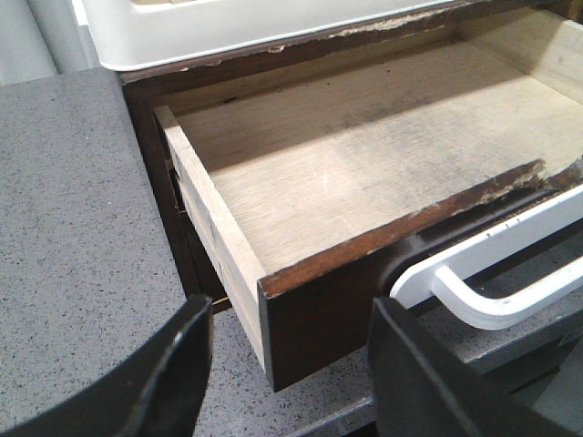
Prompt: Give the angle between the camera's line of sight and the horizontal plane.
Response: 45 deg

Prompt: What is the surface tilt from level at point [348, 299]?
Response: 89 deg

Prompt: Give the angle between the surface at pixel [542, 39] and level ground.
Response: 84 deg

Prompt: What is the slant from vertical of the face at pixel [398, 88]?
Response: 83 deg

